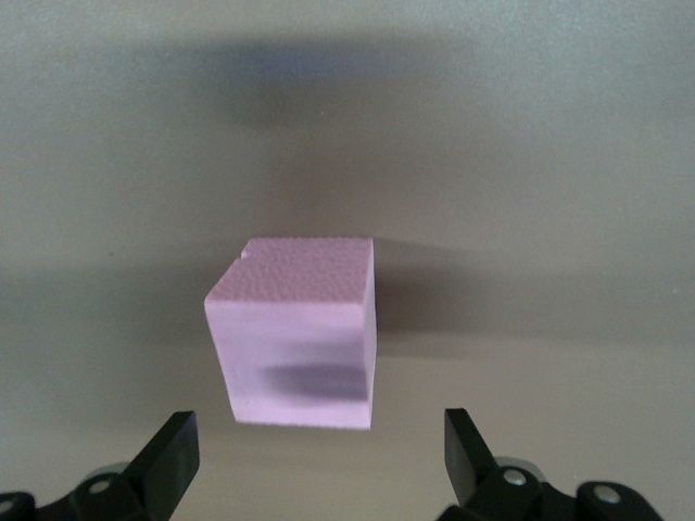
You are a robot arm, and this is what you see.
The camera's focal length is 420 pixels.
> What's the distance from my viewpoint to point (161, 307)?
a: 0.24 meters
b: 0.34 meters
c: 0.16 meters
a: 0.24 meters
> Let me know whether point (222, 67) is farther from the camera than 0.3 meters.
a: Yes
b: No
b: No
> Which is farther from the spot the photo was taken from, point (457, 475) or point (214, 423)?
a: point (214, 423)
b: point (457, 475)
a: point (214, 423)
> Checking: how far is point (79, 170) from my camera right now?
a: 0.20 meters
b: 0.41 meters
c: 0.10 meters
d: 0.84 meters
a: 0.20 meters
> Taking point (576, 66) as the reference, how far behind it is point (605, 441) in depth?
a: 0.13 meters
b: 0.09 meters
b: 0.09 meters
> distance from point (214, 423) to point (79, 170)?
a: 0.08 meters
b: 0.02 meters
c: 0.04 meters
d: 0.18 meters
d: 0.18 meters
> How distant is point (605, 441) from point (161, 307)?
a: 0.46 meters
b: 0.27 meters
b: 0.27 meters
